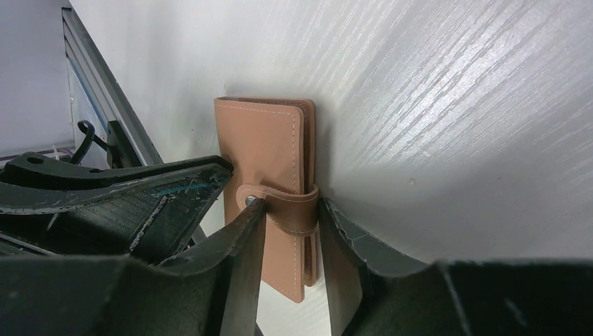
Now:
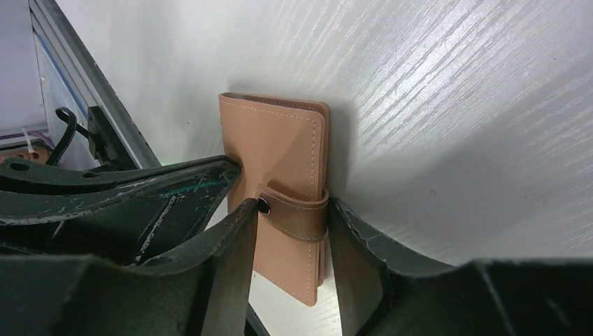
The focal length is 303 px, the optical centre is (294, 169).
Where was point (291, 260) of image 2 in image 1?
[281, 257]
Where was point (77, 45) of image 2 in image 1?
[101, 65]
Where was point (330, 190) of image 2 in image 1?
[320, 189]
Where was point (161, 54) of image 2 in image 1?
[169, 66]
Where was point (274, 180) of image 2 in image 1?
[265, 178]
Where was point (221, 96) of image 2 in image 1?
[216, 99]
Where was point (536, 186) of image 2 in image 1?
[508, 166]
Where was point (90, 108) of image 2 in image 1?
[110, 122]
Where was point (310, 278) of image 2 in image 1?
[297, 274]
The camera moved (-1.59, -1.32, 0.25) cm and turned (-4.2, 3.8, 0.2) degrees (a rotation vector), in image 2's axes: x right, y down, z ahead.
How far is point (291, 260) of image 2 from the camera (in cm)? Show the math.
In image 1: (281, 257)
Lens distortion: small
Corrected for the turn = (281, 257) rotated by (4.2, -3.8, -0.2) degrees = (261, 234)
Shift in x = 261 - 291 = -30 px
Pixels from centre = 261 - 294 = -33 px
Depth = (focal length * move right - pixels from centre * move ahead) / shift = (303 * (-1.59) - (-33) * 0.25) / (-30) = (-481.77 - (-8.25)) / (-30) = -473.52 / (-30) = 15.8 cm
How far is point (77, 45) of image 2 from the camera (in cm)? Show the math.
In image 1: (101, 65)
Lens distortion: small
Corrected for the turn = (101, 65) rotated by (4.2, -3.8, -0.2) degrees = (65, 35)
Shift in x = 65 - 77 = -12 px
Pixels from centre = 65 - 294 = -229 px
Depth = (focal length * move right - pixels from centre * move ahead) / shift = (303 * (-1.59) - (-229) * 0.25) / (-12) = (-481.77 - (-57.25)) / (-12) = -424.52 / (-12) = 35.4 cm
